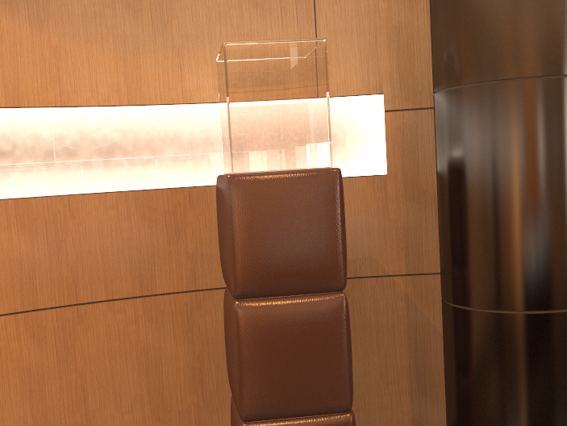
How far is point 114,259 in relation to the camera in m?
3.37

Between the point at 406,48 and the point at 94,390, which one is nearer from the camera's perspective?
the point at 94,390

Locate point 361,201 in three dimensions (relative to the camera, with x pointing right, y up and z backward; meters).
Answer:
(0.39, 0.06, -3.65)

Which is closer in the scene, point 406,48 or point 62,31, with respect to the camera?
point 62,31

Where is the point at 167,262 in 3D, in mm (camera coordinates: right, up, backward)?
(-568, -243, -3470)

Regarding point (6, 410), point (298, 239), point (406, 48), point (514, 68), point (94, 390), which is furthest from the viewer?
point (406, 48)

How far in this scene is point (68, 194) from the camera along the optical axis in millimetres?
3275

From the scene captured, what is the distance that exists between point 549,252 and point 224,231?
1.19 metres

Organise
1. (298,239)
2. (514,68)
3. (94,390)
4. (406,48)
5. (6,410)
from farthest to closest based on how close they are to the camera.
(406,48) → (94,390) → (6,410) → (298,239) → (514,68)

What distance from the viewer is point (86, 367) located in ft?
10.9

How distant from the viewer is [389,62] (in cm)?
361

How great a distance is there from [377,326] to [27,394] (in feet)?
5.70

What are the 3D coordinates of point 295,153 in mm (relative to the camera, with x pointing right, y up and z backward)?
(46, 230, -2789)

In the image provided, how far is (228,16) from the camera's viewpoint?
3513mm

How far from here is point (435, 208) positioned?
3648 mm

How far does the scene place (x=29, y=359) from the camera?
3193mm

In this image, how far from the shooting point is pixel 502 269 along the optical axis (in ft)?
8.71

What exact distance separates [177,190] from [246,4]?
971 millimetres

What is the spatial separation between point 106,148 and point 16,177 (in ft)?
1.43

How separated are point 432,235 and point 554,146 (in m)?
1.13

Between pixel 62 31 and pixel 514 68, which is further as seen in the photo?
pixel 62 31

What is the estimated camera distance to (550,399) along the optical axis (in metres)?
2.65

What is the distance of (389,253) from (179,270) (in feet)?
3.51
